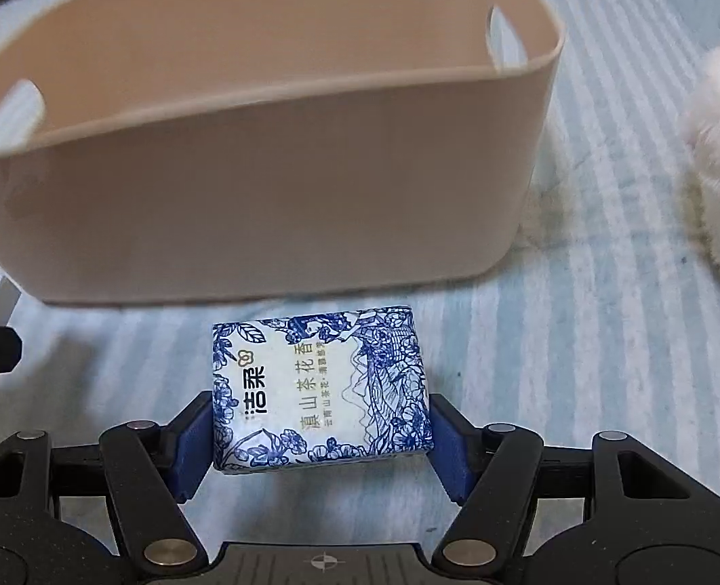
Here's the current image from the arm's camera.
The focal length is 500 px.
1. Could you check which is nearer to the camera, the spot at pixel [441, 255] or the spot at pixel [136, 523]? Answer in JSON.
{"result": "spot at pixel [136, 523]"}
2. At what distance from the camera does the spot at pixel [377, 506] appear? Answer in mm. Answer in JSON.
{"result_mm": 182}
3. How much more distant than the spot at pixel [209, 571] is the spot at pixel [540, 205]? Answer in mm. Answer in JSON.
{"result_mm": 205}
4. What's the distance from my viewpoint to the spot at pixel [91, 473]? Answer in mm. Answer in JSON.
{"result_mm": 80}
5. Give me the depth of the spot at pixel [352, 503]. Answer in mm. Answer in JSON.
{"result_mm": 183}
